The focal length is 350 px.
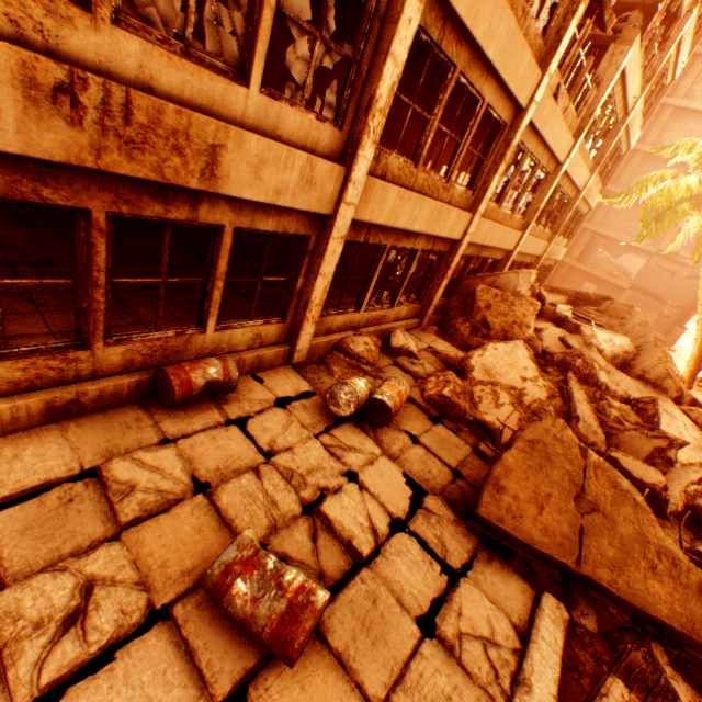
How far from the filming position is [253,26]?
11.3 ft

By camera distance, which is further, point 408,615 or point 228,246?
point 228,246

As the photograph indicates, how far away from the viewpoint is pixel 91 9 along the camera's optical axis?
2.60m

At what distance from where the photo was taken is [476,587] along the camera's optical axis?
397cm

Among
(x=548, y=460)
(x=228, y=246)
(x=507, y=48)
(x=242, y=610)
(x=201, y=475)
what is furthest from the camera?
(x=507, y=48)

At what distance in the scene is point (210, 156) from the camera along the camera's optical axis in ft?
11.9

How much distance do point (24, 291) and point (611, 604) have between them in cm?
891

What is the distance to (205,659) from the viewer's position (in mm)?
2674

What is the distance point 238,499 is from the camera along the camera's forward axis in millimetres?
3826

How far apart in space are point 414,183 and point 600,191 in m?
18.2

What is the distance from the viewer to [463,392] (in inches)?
282

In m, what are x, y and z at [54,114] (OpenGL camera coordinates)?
(-2.25, 1.79, -2.66)

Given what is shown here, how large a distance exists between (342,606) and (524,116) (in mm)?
9746

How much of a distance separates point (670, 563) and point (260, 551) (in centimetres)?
509

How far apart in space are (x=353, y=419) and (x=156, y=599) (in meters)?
3.73

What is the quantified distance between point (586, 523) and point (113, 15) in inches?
280

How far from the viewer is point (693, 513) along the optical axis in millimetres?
5797

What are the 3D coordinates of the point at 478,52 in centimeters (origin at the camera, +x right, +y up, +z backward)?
(212, 496, -583)

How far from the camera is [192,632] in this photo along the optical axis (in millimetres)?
2787

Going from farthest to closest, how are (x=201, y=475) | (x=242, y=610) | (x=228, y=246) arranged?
(x=228, y=246) > (x=201, y=475) > (x=242, y=610)

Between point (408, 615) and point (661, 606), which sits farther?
point (661, 606)

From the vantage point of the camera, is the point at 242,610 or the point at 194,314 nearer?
the point at 242,610

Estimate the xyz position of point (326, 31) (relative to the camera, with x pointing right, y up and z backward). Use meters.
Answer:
(-0.62, 8.08, -8.88)
